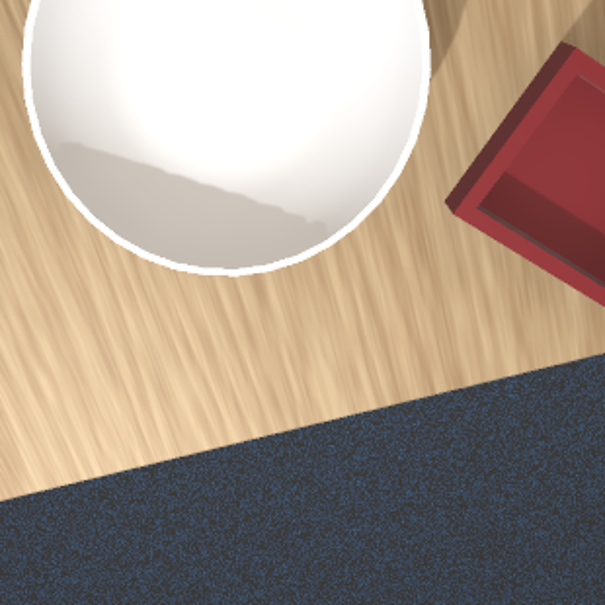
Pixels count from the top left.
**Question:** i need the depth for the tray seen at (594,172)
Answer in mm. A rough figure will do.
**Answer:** 393 mm

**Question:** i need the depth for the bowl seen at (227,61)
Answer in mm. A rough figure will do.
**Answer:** 364 mm

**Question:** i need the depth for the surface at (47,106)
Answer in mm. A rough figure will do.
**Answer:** 342 mm

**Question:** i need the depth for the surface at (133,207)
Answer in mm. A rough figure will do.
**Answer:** 367 mm

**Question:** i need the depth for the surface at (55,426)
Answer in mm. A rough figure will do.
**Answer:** 430 mm

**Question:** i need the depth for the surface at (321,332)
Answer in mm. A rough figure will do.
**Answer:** 418 mm

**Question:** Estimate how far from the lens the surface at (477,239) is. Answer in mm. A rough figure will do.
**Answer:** 404 mm

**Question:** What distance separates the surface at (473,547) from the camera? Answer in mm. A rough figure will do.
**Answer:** 1343 mm

